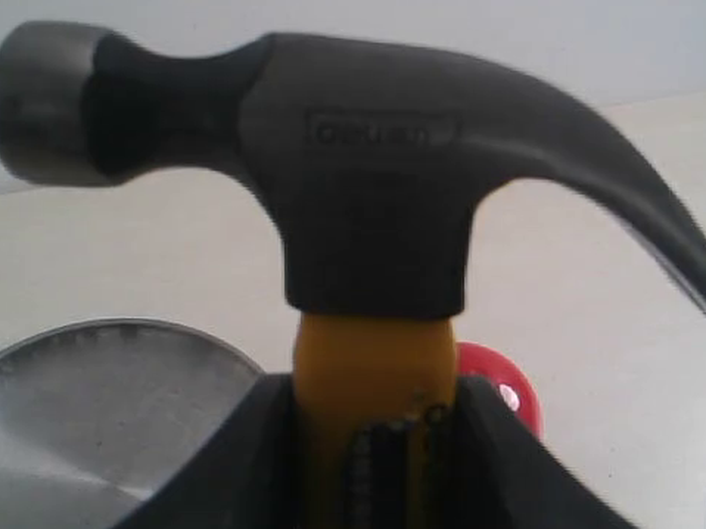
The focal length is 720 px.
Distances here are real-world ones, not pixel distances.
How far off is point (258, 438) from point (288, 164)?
0.114 ft

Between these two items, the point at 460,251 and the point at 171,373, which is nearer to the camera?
the point at 460,251

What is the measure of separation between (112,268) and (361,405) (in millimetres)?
448

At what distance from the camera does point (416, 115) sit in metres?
0.090

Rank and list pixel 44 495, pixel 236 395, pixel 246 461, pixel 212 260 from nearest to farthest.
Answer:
pixel 246 461 → pixel 44 495 → pixel 236 395 → pixel 212 260

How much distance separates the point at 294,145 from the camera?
0.297ft

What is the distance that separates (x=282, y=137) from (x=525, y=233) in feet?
1.880

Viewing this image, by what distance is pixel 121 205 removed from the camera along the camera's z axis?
1.847ft

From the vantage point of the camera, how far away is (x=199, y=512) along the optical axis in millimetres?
78

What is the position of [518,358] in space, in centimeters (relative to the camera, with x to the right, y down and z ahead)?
(12.1, 6.9, 53.2)

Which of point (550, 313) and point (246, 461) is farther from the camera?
point (550, 313)

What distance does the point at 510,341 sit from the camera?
54.3cm

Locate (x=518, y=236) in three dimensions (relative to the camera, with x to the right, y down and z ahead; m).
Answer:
(0.145, -0.025, 0.635)

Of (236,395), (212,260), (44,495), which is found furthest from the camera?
(212,260)

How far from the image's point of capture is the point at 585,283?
60.8cm

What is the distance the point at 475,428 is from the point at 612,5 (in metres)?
0.688

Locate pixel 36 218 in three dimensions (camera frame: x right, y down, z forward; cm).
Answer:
(-23.0, -3.4, 53.5)

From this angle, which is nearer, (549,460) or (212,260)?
(549,460)

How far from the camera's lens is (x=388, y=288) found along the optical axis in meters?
0.097

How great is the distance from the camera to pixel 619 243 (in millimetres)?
658

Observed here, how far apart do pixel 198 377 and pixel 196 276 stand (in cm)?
9.6

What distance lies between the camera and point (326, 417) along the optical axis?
0.335 feet

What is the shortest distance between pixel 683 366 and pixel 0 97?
1.851 ft
